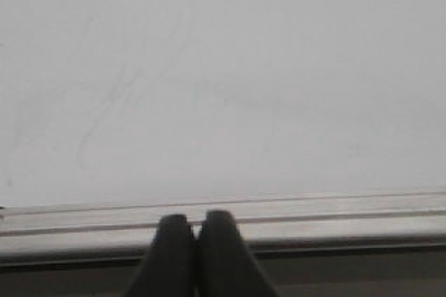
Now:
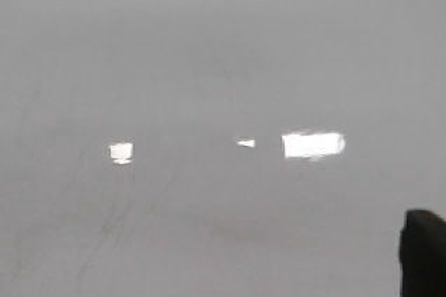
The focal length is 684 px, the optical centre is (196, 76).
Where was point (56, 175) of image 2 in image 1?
[63, 42]
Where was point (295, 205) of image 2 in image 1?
[314, 71]
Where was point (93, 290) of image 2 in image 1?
[95, 162]
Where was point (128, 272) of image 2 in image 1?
[134, 142]
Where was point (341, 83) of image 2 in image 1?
out of view
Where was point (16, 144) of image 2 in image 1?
[23, 11]
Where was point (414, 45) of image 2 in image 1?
out of view
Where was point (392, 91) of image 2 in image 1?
out of view
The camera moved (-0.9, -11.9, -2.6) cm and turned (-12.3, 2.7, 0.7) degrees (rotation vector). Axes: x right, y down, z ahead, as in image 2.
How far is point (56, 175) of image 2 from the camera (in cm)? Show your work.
Same point in image 1: (63, 42)
Lens distortion: small
Corrected for the turn = (63, 42) rotated by (12.3, -2.7, -0.7) degrees = (23, -108)
Shift in y = -108 − 175 = -283 px
Pixels from centre = -108 − 76 = -184 px
Depth = (focal length × move down − pixels from centre × move ahead) ÷ shift = (684 × (-11.9) − (-184) × (-2.6)) ÷ (-283) = (-8139.6 − 478.4) ÷ (-283) = -8618 ÷ (-283) = 30.5 cm
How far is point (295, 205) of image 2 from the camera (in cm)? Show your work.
Same point in image 1: (314, 71)
Lens distortion: small
Corrected for the turn = (314, 71) rotated by (12.3, -2.7, -0.7) degrees = (282, -79)
Shift in y = -79 − 205 = -284 px
Pixels from centre = -79 − 76 = -155 px
Depth = (focal length × move down − pixels from centre × move ahead) ÷ shift = (684 × (-11.9) − (-155) × (-2.6)) ÷ (-284) = (-8139.6 − 403) ÷ (-284) = -8542.6 ÷ (-284) = 30.1 cm
